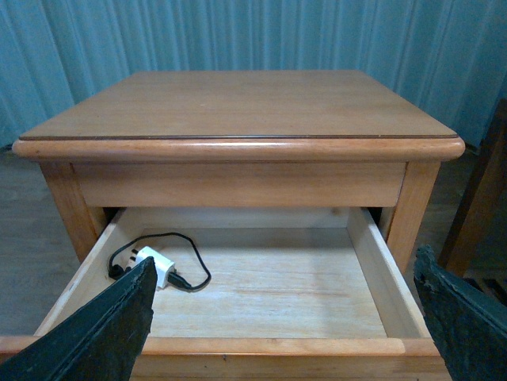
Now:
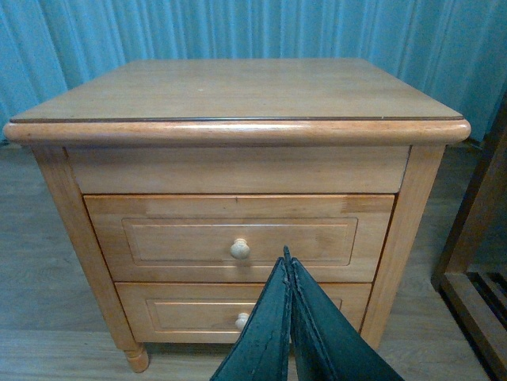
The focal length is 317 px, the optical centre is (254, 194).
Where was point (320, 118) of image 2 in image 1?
[319, 136]
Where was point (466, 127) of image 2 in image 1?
[461, 145]
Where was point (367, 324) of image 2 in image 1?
hidden
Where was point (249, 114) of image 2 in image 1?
[251, 132]
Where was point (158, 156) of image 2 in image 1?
[162, 172]
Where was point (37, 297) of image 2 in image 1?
[41, 302]
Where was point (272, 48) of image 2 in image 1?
[272, 54]
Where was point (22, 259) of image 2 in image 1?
[26, 264]
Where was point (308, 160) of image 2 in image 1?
[308, 176]
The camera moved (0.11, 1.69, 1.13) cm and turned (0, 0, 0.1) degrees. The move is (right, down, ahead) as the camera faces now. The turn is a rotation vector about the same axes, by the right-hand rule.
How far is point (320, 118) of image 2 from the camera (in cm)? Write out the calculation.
Match in image 1: (319, 136)
Lens distortion: small
Without the rotation = (319, 136) rotated by (0, 0, -0.1) degrees = (319, 136)
Disparity in y = 136 − 118 = 18 px
Pixels from centre = 136 − 194 = -58 px
Depth = (focal length × move down − pixels from centre × move ahead) / disparity = (317 × 1.69 − (-58) × 1.13) / 18 = (535.73 − (-65.54)) / 18 = 601.27 / 18 = 33.4 cm
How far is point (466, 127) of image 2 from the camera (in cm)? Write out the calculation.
Match in image 1: (461, 145)
Lens distortion: small
Without the rotation = (461, 145) rotated by (0, 0, -0.1) degrees = (461, 145)
Disparity in y = 145 − 127 = 18 px
Pixels from centre = 145 − 194 = -49 px
Depth = (focal length × move down − pixels from centre × move ahead) / disparity = (317 × 1.69 − (-49) × 1.13) / 18 = (535.73 − (-55.37)) / 18 = 591.1 / 18 = 32.8 cm
